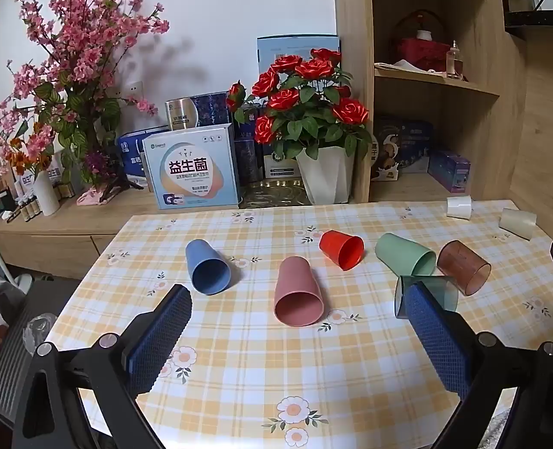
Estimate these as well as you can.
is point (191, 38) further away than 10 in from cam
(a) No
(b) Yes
(b) Yes
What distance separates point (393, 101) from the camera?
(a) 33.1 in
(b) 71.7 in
(a) 33.1 in
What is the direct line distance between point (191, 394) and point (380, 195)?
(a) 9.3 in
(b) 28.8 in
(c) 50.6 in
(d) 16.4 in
(b) 28.8 in
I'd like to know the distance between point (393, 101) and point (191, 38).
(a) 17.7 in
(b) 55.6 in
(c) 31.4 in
(c) 31.4 in
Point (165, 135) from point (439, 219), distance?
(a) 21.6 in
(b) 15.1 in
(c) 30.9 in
(c) 30.9 in
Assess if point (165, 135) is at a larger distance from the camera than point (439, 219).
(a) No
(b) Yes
(b) Yes
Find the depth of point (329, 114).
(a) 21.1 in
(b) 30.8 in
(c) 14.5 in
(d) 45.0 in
(a) 21.1 in
